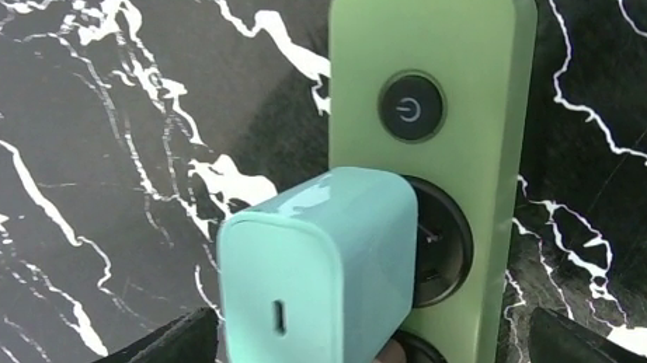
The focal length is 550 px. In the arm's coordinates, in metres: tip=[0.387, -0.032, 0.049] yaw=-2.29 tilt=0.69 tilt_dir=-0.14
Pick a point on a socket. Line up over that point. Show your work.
Socket: pixel (484, 118)
Going straight down, the gripper lands at: (370, 322)
Gap right in the picture: about 0.027 m
Gap up in the picture: about 0.054 m
Picture right, in the arm's axes = (cos(yaw), sin(yaw)) = (cos(-2.29), sin(-2.29)) = (-0.659, -0.752)
Picture up, in the arm's axes = (-sin(yaw), cos(yaw)) = (0.752, -0.659)
Move = gap right * picture right + gap up * picture up = 0.027 * (-0.659, -0.752) + 0.054 * (0.752, -0.659) = (0.023, -0.056) m
Target = tip + move = (0.387, -0.032) + (0.023, -0.056) = (0.410, -0.088) m
Distance to move = sqrt(0.023^2 + (-0.056)^2) = 0.061 m
Already lined up (within 0.02 m)? 0.061 >= 0.02, so no
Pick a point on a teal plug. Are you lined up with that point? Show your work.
Teal plug: pixel (316, 289)
Going straight down, the gripper lands at: (370, 322)
Gap right in the picture: about 0.009 m, ignoring height (the point only appears left of the landing spot because of the viewpoint)
Gap up in the picture: about 0.026 m
Picture right, in the arm's axes = (cos(yaw), sin(yaw)) = (cos(-2.29), sin(-2.29)) = (-0.659, -0.752)
Picture up, in the arm's axes = (-sin(yaw), cos(yaw)) = (0.752, -0.659)
Move = gap right * picture right + gap up * picture up = 0.009 * (-0.659, -0.752) + 0.026 * (0.752, -0.659) = (0.014, -0.024) m
Target = tip + move = (0.387, -0.032) + (0.014, -0.024) = (0.401, -0.056) m
Distance to move = sqrt(0.014^2 + (-0.024)^2) = 0.028 m
Lined up (within 0.02 m)? 0.028 >= 0.02, so no
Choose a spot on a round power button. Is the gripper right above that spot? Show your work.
Round power button: pixel (410, 107)
Going straight down, the gripper lands at: (370, 322)
Gap right in the picture: about 0.009 m
Gap up in the picture: about 0.057 m
Picture right, in the arm's axes = (cos(yaw), sin(yaw)) = (cos(-2.29), sin(-2.29)) = (-0.659, -0.752)
Picture up, in the arm's axes = (-sin(yaw), cos(yaw)) = (0.752, -0.659)
Move = gap right * picture right + gap up * picture up = 0.009 * (-0.659, -0.752) + 0.057 * (0.752, -0.659) = (0.037, -0.044) m
Target = tip + move = (0.387, -0.032) + (0.037, -0.044) = (0.424, -0.076) m
Distance to move = sqrt(0.037^2 + (-0.044)^2) = 0.057 m
Lined up (within 0.02 m)? 0.057 >= 0.02, so no
